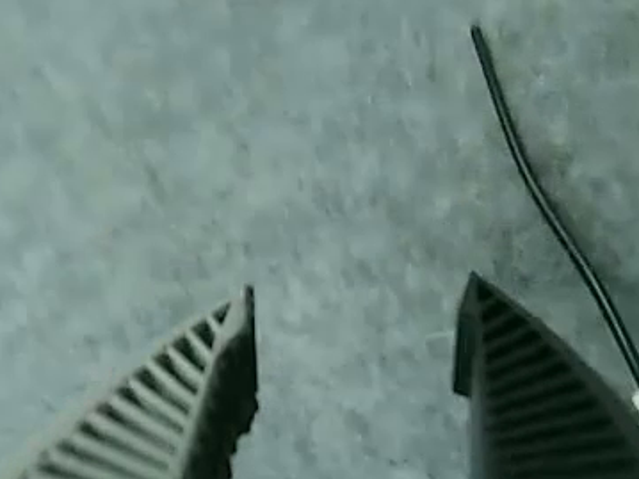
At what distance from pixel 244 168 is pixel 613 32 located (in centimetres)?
13.4

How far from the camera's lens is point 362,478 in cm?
23.7

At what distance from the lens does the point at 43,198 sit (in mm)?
291

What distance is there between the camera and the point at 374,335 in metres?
0.249

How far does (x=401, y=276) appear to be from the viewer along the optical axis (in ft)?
0.828

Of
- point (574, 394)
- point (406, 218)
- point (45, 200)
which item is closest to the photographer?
point (574, 394)

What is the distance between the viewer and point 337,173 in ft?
0.883

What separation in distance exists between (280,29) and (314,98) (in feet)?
0.112

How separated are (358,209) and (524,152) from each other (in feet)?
0.186

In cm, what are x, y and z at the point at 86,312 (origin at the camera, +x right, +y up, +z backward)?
(-7.7, -2.4, -27.2)

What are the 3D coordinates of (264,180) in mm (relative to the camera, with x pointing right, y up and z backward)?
(-19, 20, -274)

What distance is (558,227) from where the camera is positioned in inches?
9.65

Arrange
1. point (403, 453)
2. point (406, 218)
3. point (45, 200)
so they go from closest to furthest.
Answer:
point (403, 453) < point (406, 218) < point (45, 200)

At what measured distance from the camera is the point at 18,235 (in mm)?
288

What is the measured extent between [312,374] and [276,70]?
0.364ft

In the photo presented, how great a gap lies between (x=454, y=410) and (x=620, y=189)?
85mm

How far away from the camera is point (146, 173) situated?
285mm

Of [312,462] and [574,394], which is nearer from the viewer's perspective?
[574,394]

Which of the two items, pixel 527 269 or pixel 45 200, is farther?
pixel 45 200

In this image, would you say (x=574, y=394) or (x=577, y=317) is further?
(x=577, y=317)

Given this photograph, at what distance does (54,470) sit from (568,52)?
22.7 centimetres

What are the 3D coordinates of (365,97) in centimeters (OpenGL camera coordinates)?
(1.6, 5.0, -27.7)

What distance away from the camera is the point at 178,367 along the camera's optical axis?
0.106 meters
